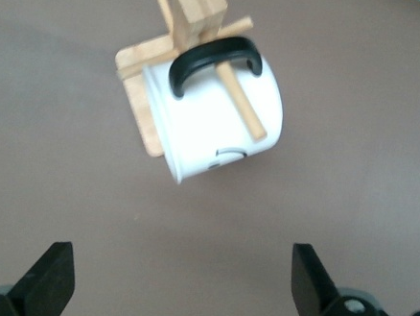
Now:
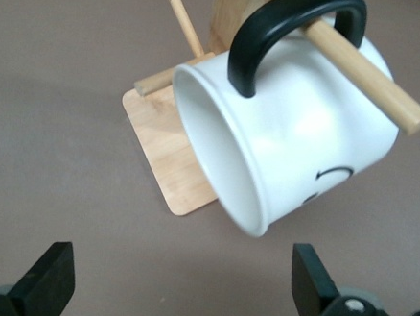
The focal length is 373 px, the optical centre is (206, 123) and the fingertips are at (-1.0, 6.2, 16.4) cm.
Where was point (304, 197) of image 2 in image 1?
[209, 165]
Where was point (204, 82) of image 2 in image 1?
[152, 84]
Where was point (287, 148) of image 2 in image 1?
[198, 134]
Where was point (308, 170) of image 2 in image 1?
[211, 149]
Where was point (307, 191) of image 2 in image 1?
[211, 162]
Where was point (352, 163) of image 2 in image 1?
[245, 149]
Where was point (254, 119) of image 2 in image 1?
[180, 113]
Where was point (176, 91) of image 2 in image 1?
[145, 80]
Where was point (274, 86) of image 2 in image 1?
[198, 92]
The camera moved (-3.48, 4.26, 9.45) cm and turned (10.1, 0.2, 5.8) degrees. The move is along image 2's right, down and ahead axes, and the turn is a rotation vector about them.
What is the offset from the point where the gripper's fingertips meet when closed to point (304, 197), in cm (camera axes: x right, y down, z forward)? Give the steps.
In image 1: (209, 165)
Lens distortion: small
Corrected for the turn = (209, 165) rotated by (-10.1, -0.2, -5.8) degrees = (216, 233)
Shift in x = 216 - 304 = -88 px
Pixels from centre = 216 - 206 = 10 px
Depth = (focal length * move right - pixels from centre * move ahead) / shift = (373 * (-3.48) - 10 * 9.45) / (-88) = (-1298.04 - 94.5) / (-88) = -1392.54 / (-88) = 15.8 cm
Right of the camera = (x - centre x) * depth / focal length = (304 - 206) * 15.8 / 373 = 4.2 cm
Down from the camera = (y - centre y) * depth / focal length = (197 - 123) * 15.8 / 373 = 3.1 cm
Offset = (right, down, depth) - fingertips = (4.2, 3.1, 15.8) - (-1.0, 6.2, 16.4) = (5.2, -3.1, -0.6) cm
Between the fingers? no
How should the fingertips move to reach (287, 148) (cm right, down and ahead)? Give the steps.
In image 1: (198, 134)
Lens distortion: small
Corrected for the turn = (198, 134) rotated by (-10.1, -0.2, -5.8) degrees = (201, 202)
Shift in x = 201 - 287 = -86 px
Pixels from centre = 201 - 206 = -5 px
Depth = (focal length * move right - pixels from centre * move ahead) / shift = (373 * (-3.48) - (-5) * 9.45) / (-86) = (-1298.04 - (-47.25)) / (-86) = -1250.79 / (-86) = 14.5 cm
Right of the camera = (x - centre x) * depth / focal length = (287 - 206) * 14.5 / 373 = 3.1 cm
Down from the camera = (y - centre y) * depth / focal length = (148 - 123) * 14.5 / 373 = 1.0 cm
Offset = (right, down, depth) - fingertips = (3.1, 1.0, 14.5) - (-1.0, 6.2, 16.4) = (4.1, -5.2, -1.9) cm
Between the fingers? no
